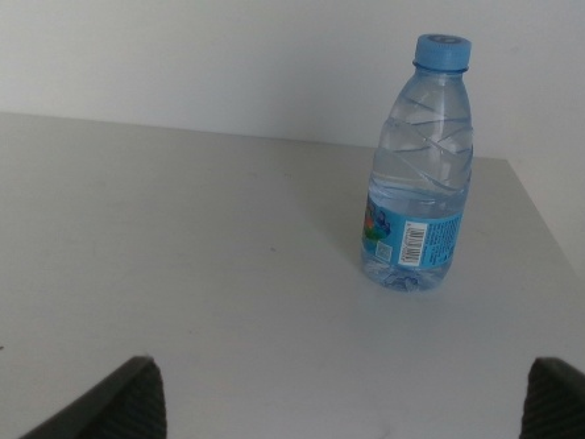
Q1. How far should you strafe to line up with the blue cap at (443, 50)? Reply in plain English.
A1. Roughly 0.066 m to the right.

Q2. In this picture, how far from the camera is the blue cap at (443, 50)? Reply in plain English.
A2. I'd estimate 0.344 m.

Q3. you need to point at the blue cap at (443, 50) - up or down in your camera picture? Reply in plain English.
A3. I'd say up.

